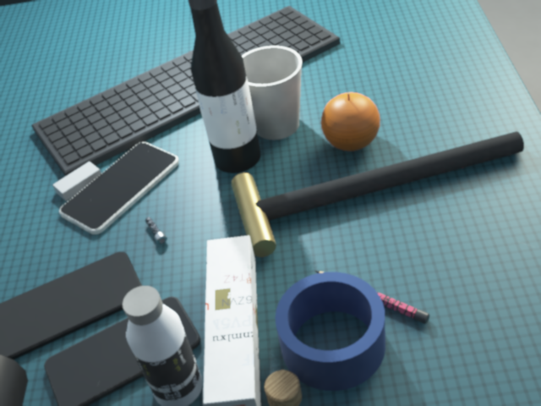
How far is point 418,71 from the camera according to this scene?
951 millimetres

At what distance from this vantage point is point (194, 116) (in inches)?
37.25

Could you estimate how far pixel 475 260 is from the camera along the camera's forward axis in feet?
2.334

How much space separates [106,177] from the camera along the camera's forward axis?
2.851ft

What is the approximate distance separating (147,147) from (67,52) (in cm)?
31.7

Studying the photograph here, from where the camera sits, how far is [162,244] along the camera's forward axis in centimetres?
78.6

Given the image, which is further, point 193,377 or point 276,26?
point 276,26

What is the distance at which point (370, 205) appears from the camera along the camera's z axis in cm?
78.6

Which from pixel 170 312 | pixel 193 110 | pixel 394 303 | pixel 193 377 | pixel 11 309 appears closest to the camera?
pixel 170 312

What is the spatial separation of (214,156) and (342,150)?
0.516 ft

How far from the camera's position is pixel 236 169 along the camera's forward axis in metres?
0.850

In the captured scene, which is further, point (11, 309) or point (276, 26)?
point (276, 26)

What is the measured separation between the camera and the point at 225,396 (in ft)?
1.952

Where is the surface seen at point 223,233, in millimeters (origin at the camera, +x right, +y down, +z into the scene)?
(-53, 34, 786)

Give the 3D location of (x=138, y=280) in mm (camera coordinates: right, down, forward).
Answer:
(-140, 82, 743)

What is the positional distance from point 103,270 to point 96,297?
37mm

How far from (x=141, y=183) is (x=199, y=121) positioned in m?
0.137
